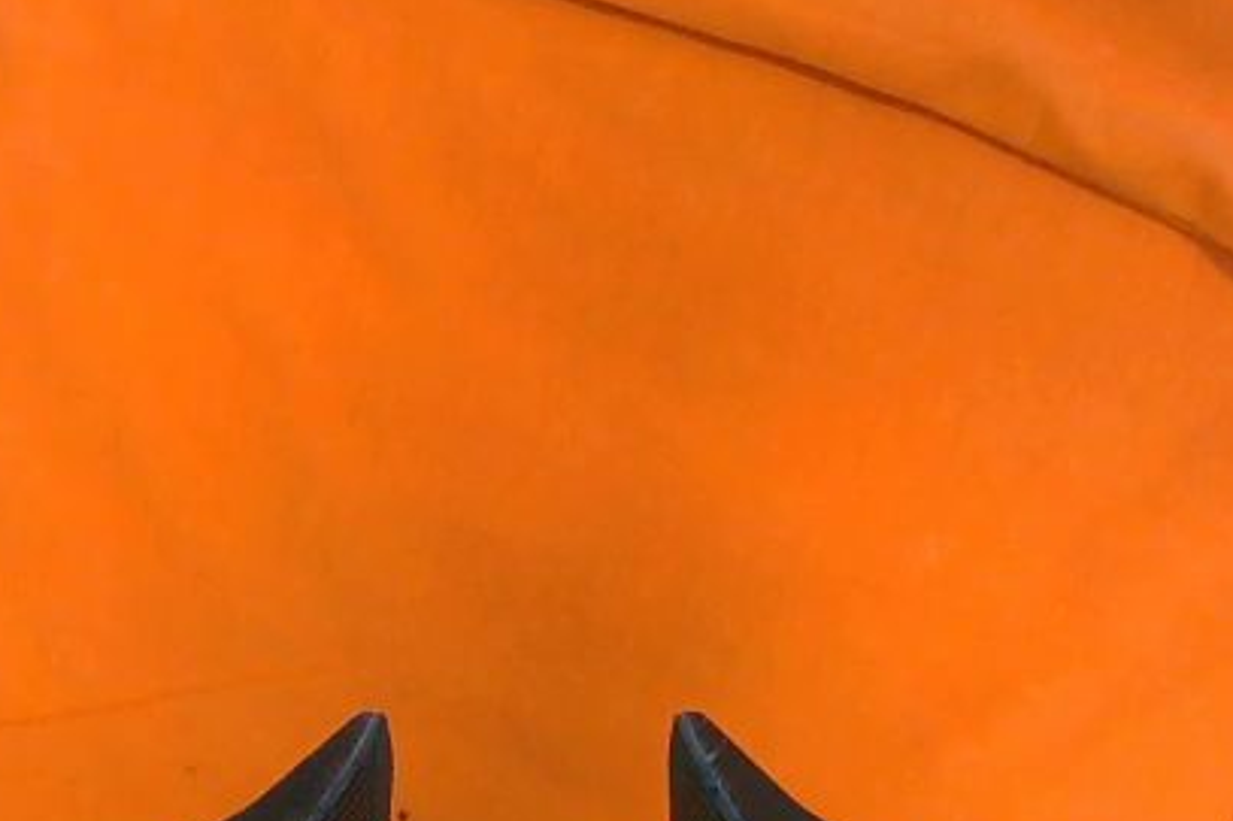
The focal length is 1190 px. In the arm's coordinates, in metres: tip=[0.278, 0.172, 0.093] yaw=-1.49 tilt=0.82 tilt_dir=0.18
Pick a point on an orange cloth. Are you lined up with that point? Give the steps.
Orange cloth: pixel (177, 313)
Going straight down, the gripper lands at: (577, 662)
Error right in the image ≈ -0.077 m
Error up in the image ≈ 0.067 m
Image right, in the arm's axes = (cos(yaw), sin(yaw)) = (cos(-1.49), sin(-1.49)) = (0.081, -0.997)
Image up, in the arm's axes = (-sin(yaw), cos(yaw)) = (0.997, 0.081)
Move = error right × image right + error up × image up = -0.077 × (0.081, -0.997) + 0.067 × (0.997, 0.081) = (0.061, 0.082) m
Goal = tip + move = (0.278, 0.172) + (0.061, 0.082) = (0.339, 0.254) m
Distance to move = √(0.061² + 0.082²) = 0.102 m
Lined up (within 0.02 m)? 0.102 ≥ 0.02, so no
